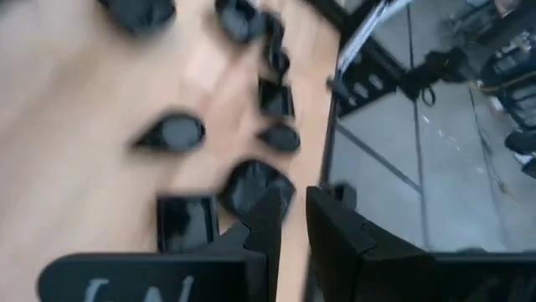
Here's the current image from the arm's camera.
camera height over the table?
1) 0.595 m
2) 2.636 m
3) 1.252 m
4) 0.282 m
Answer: 4) 0.282 m
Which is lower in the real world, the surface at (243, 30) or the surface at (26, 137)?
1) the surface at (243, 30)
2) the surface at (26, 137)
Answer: 2) the surface at (26, 137)
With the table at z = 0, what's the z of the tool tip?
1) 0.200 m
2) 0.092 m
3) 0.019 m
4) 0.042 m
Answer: 1) 0.200 m
